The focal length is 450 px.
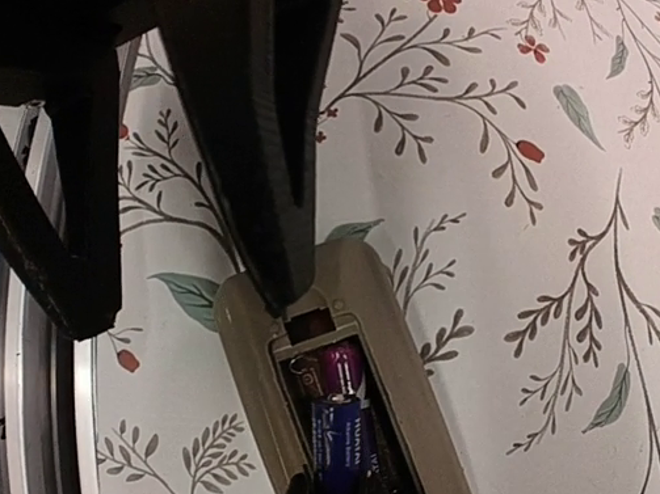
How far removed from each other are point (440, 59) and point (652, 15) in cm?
14.3

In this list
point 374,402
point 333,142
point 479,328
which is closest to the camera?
point 374,402

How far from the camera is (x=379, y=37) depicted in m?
0.17

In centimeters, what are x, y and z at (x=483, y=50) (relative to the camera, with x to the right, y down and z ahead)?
(6.3, -8.1, 16.4)

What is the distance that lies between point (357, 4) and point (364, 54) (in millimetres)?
31

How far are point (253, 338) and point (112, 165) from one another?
0.186 feet

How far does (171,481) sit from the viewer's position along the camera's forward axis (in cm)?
11.8

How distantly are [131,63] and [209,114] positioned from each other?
14.6 cm

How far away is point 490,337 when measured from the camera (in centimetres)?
13.0

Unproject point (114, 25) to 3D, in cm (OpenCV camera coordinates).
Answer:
(-5.5, -5.8, 9.7)

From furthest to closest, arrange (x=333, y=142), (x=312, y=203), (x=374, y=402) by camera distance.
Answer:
1. (x=333, y=142)
2. (x=374, y=402)
3. (x=312, y=203)

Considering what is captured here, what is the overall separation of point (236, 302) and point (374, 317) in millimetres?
37

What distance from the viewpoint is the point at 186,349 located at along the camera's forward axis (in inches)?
5.15

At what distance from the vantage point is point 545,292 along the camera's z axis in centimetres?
13.3

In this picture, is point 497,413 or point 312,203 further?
point 497,413

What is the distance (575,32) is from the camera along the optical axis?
6.67 inches

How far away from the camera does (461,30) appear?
0.17 m

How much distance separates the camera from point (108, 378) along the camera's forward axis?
128mm

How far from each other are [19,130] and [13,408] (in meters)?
0.12

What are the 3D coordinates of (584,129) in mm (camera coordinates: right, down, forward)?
(100, -47, 153)

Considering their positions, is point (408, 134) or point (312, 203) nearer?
point (312, 203)

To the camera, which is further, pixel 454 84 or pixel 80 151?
pixel 454 84

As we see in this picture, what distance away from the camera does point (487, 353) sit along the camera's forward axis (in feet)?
0.42
